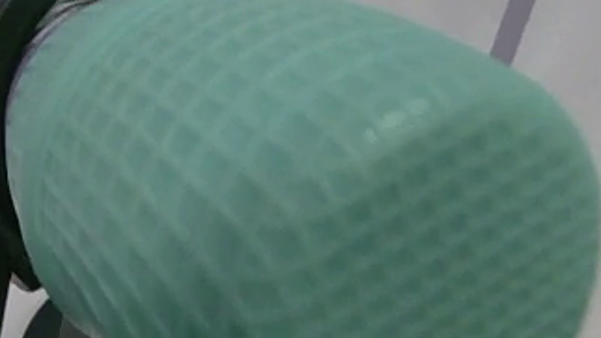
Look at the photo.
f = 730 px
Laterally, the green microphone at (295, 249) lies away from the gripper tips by 13 mm to the right.
